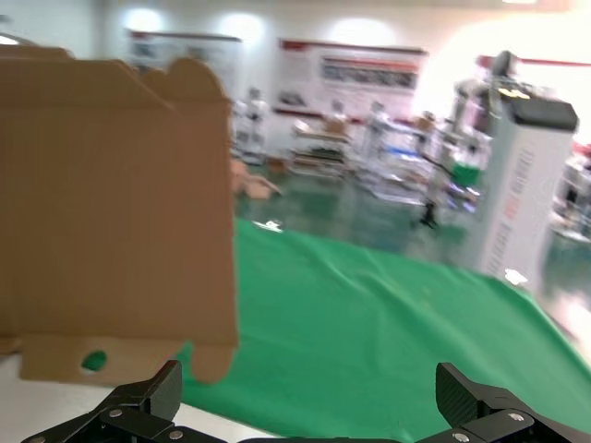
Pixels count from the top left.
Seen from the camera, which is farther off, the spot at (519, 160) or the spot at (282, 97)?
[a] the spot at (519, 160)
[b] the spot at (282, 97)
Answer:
b
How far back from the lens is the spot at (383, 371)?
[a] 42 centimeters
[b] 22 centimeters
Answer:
a
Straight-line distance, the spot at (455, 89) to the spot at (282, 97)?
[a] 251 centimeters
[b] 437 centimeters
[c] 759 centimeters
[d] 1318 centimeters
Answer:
b
